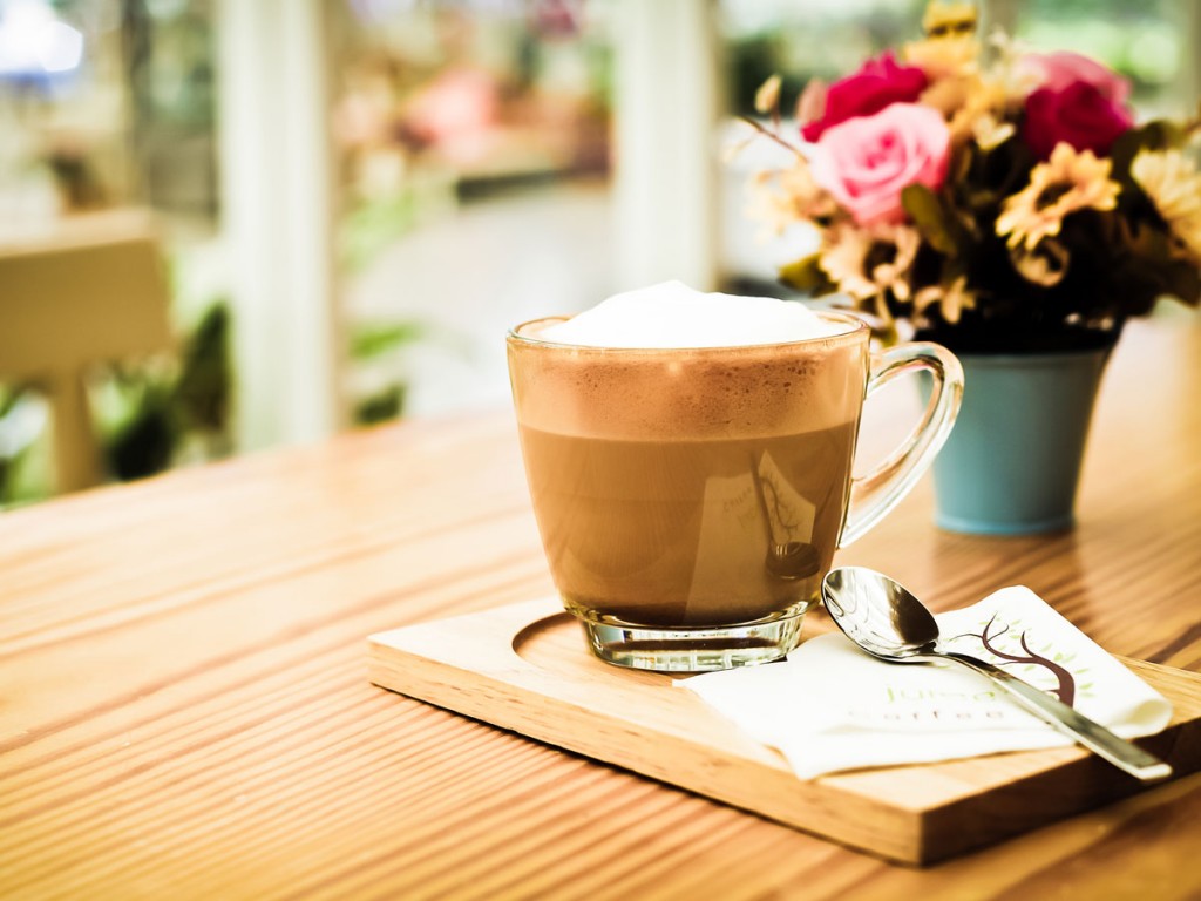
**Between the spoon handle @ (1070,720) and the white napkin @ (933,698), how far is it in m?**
about 0.036 m

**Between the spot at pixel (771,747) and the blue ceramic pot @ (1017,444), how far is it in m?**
about 0.249 m

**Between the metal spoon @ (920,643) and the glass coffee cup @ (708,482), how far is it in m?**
about 0.068 m

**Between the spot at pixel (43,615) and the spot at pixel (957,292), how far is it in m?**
about 0.300 m

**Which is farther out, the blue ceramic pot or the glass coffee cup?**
the blue ceramic pot

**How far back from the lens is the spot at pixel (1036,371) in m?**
about 0.702 m

